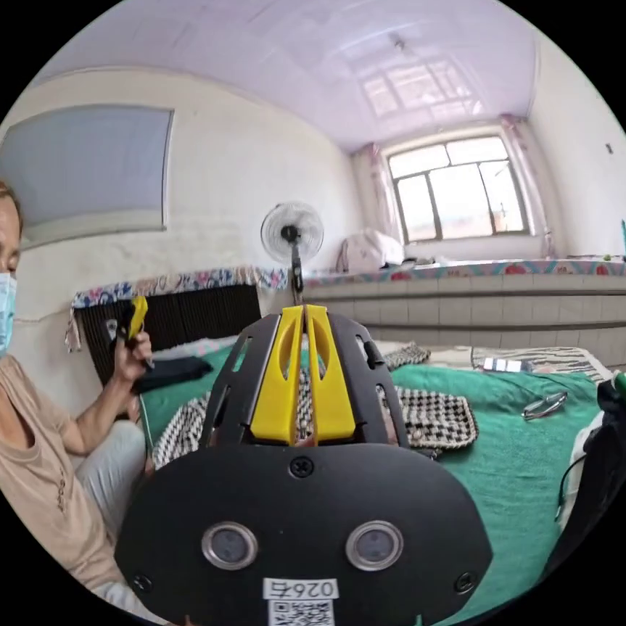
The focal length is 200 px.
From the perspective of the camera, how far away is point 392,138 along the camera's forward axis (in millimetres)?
2945

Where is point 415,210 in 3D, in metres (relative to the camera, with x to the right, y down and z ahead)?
(1.896, -1.884, 3.243)

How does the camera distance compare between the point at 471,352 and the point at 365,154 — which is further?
the point at 365,154

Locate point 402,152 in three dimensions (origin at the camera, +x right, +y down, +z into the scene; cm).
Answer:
(176.7, -313.1, 306.8)

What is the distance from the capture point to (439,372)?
58.7 cm

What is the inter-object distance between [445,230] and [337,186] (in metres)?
2.02

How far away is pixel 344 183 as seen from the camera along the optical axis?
3092mm

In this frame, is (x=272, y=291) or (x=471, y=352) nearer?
(x=471, y=352)

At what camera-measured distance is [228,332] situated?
148.0 centimetres

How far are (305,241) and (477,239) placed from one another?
314.4cm

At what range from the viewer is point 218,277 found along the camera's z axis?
1421 millimetres

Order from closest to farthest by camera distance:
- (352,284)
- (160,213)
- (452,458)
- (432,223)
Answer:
(452,458)
(160,213)
(352,284)
(432,223)

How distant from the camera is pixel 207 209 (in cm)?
143.6

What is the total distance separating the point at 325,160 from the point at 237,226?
84.89 inches

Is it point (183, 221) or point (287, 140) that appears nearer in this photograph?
point (183, 221)

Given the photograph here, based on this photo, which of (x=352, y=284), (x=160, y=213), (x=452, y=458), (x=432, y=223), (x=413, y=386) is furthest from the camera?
(x=432, y=223)

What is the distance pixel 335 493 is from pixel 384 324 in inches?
65.75

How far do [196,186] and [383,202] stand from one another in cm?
307.0

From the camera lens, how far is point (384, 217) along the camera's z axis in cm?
329.7

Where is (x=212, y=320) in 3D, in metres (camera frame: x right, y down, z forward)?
(-0.734, 0.051, 1.392)

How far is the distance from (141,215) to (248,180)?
1.10 meters

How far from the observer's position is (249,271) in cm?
162.4

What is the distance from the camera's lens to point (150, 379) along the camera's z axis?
667 millimetres
